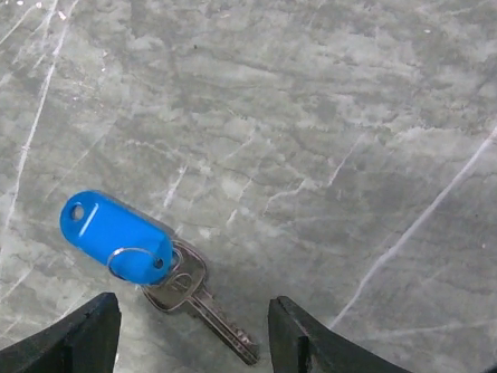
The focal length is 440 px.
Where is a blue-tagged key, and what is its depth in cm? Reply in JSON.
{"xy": [118, 238], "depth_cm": 15.8}
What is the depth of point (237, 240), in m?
0.16
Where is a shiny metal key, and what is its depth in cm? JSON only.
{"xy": [183, 286], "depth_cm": 16.0}
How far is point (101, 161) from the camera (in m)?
0.17
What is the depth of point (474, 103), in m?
0.15
